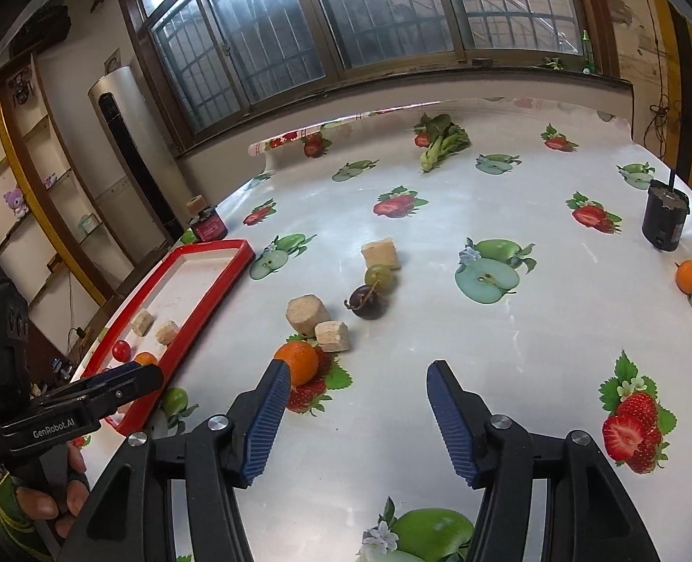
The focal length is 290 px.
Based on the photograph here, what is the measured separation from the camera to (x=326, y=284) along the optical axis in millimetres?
309

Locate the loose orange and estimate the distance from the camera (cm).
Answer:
[297, 361], 21.1 cm

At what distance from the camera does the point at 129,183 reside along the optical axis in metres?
1.709

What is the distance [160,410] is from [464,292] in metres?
0.332

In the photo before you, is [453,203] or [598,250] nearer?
[598,250]

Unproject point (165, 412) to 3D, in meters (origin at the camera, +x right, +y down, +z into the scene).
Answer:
(-0.191, 0.136, 0.241)

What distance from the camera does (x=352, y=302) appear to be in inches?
9.59

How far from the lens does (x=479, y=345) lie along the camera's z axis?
0.201 m

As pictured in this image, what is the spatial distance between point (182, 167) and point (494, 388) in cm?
243.0

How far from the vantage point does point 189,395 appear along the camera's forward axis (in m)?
0.250

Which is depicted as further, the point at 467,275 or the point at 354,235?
the point at 354,235

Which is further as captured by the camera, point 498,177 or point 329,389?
point 498,177

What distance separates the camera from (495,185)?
1.161 feet

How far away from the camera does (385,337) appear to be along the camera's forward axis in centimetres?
23.5

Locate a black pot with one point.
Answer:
(665, 220)

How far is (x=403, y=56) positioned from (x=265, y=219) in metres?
1.178

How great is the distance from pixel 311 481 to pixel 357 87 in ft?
4.746

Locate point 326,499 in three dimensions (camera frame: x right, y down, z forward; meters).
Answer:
(-0.014, 0.141, 0.151)

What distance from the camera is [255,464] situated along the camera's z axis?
69 mm
